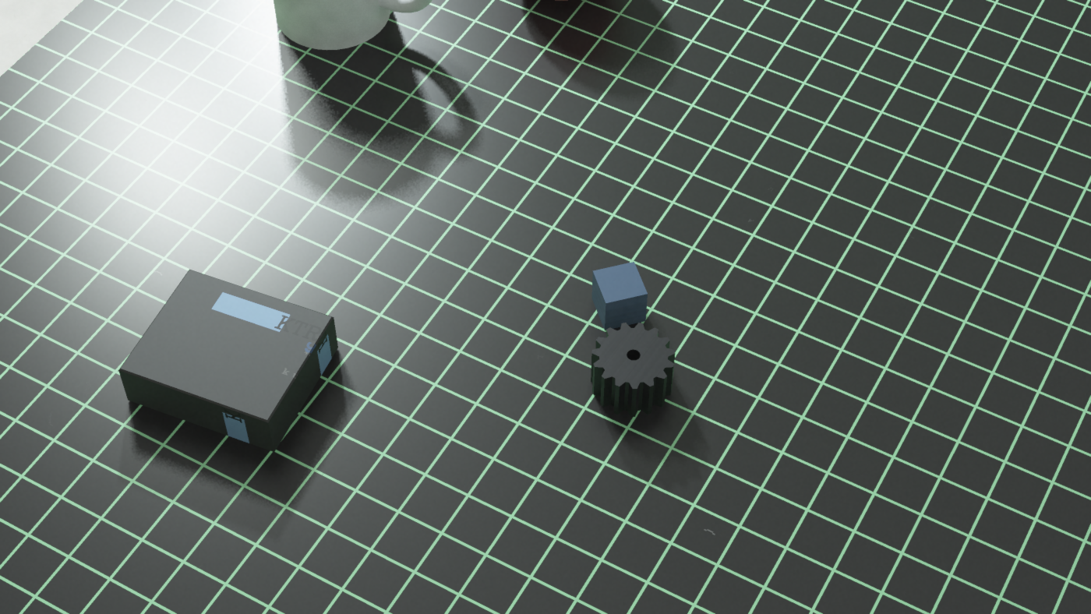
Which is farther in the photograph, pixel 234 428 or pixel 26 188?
pixel 26 188

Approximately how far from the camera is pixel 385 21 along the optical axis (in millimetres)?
1054

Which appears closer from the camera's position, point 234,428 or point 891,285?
point 234,428

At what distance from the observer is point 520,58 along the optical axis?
3.404ft

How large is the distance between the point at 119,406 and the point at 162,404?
0.025 m

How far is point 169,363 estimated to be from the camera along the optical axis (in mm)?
863

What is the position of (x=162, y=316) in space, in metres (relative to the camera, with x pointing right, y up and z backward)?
(-0.191, -0.005, -0.882)

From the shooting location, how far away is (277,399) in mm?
850

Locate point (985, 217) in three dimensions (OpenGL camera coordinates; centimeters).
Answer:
(23.9, 4.9, -96.0)

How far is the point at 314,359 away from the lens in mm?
875

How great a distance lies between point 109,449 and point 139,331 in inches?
2.90

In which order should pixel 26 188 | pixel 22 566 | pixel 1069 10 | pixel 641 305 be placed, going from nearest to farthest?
pixel 22 566
pixel 641 305
pixel 26 188
pixel 1069 10

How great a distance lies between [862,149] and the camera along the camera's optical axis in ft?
3.253

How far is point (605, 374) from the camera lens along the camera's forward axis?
0.863 metres

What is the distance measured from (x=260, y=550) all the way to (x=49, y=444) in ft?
0.410

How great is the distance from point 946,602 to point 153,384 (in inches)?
15.39

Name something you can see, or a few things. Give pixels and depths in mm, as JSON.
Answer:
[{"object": "cube", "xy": [619, 295], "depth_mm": 896}]

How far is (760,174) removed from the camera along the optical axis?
0.980 metres
